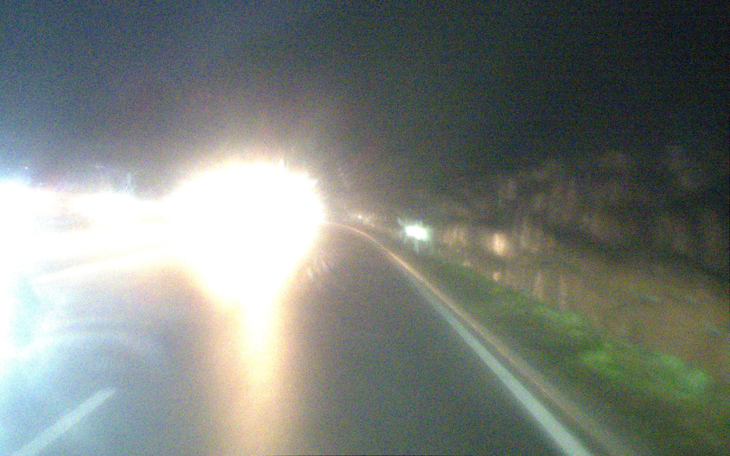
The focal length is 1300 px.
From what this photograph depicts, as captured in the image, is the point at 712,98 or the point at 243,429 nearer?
the point at 243,429

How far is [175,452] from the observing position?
26.5 ft

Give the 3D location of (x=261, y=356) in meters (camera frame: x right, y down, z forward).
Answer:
(-1.03, 1.34, 13.18)

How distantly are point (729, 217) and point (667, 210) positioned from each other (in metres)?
2.23

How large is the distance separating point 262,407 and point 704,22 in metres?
18.1

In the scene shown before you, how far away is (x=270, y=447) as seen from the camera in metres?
8.29

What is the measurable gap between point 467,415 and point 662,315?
277 cm

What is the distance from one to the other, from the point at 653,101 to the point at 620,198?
17.5 m

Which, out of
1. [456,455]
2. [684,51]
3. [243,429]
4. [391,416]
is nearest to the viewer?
[456,455]

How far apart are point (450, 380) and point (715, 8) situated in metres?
14.9

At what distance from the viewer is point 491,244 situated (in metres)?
25.5

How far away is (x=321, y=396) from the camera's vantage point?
10336 mm

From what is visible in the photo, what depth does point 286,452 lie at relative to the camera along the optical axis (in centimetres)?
809

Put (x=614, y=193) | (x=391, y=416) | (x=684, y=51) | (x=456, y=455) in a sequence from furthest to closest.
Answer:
(x=684, y=51) > (x=614, y=193) > (x=391, y=416) > (x=456, y=455)

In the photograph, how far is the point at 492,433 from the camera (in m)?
8.82

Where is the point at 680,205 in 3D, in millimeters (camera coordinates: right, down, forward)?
(2783, -161, 11421)

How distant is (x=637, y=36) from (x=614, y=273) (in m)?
17.0

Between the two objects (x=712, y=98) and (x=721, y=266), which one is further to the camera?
(x=712, y=98)

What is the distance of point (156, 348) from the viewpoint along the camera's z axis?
13.7m

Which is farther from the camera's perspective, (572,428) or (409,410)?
(409,410)

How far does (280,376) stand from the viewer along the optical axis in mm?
11644

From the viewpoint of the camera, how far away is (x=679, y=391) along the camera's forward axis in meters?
9.62

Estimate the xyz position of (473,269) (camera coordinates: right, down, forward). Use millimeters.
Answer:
(2239, 934, 26302)
